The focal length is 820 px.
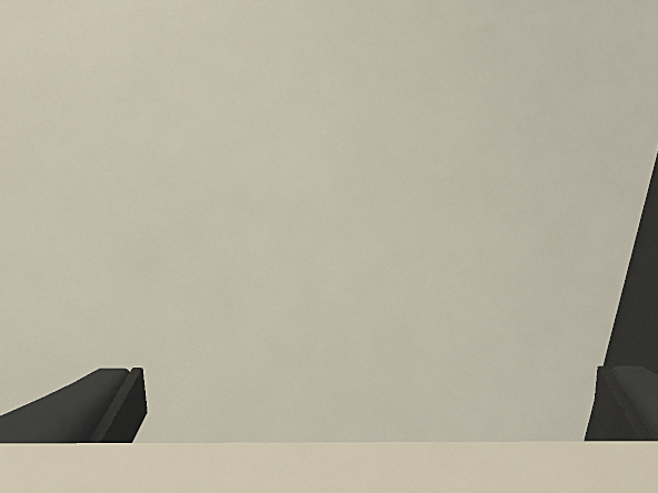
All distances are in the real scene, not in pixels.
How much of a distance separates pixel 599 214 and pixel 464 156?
0.180 ft

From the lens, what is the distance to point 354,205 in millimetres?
287

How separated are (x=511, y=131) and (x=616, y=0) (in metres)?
0.065

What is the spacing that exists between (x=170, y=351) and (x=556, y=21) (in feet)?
0.596

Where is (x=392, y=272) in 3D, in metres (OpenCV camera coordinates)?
(0.022, 0.009, 0.287)

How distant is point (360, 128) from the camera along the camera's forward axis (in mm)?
290

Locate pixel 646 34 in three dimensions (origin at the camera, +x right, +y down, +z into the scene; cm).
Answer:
(11.9, -7.9, 30.3)

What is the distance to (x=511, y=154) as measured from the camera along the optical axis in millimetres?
295

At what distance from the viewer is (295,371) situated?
0.281 metres

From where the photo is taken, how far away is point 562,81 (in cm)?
29.9

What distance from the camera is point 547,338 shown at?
29.1 cm

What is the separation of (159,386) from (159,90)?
10.0 centimetres

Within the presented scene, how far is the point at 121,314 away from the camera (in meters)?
0.277

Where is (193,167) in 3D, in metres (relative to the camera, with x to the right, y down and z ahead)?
(-0.046, -0.027, 0.283)

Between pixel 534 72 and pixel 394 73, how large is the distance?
0.171 ft

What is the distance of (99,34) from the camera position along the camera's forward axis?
28.3 centimetres

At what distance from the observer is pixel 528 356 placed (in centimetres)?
29.0
